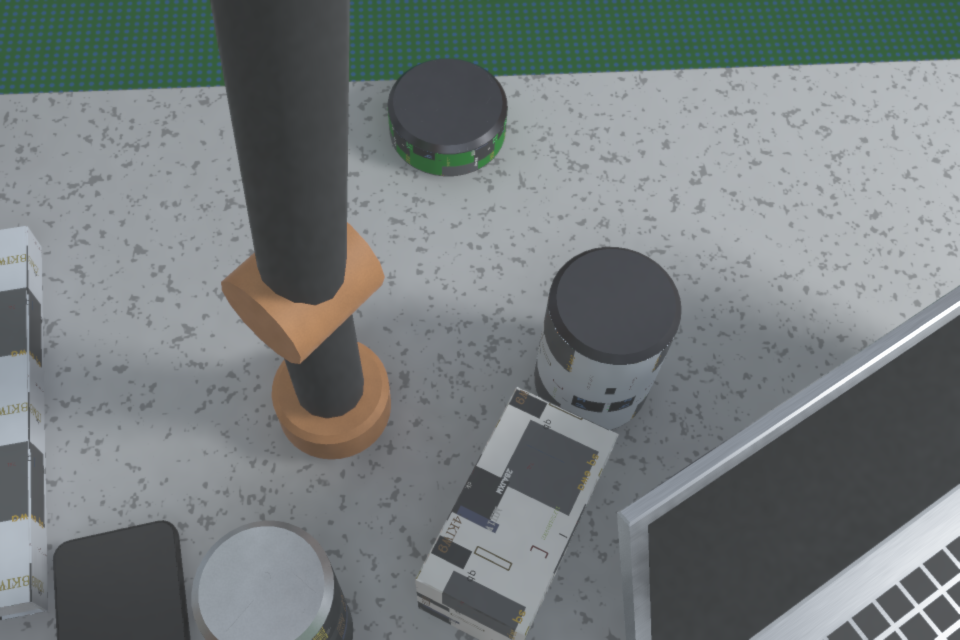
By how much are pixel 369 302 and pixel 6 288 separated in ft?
0.753

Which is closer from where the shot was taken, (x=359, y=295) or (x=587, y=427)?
(x=359, y=295)

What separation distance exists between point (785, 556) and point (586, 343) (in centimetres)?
14.9

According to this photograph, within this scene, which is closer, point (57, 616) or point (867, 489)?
point (867, 489)

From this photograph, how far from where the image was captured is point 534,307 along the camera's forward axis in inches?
26.79

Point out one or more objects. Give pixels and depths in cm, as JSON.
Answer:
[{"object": "can", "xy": [606, 334], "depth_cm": 55.0}]

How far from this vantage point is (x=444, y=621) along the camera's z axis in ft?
1.915

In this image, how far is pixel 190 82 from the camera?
189.0 cm

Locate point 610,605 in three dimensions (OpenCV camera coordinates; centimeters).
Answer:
(7.6, 16.7, 59.2)

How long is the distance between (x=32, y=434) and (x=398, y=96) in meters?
0.327

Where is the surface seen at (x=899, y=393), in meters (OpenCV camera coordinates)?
(0.194, 0.034, 0.469)

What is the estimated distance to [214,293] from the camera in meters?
0.678

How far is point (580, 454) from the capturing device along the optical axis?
55.6cm

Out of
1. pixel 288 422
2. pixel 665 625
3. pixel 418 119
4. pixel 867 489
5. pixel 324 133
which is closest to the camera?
pixel 324 133

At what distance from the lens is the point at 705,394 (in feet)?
2.150

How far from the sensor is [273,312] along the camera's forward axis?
1.524ft

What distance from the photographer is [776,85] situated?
775mm

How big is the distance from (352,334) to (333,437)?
8.7 centimetres
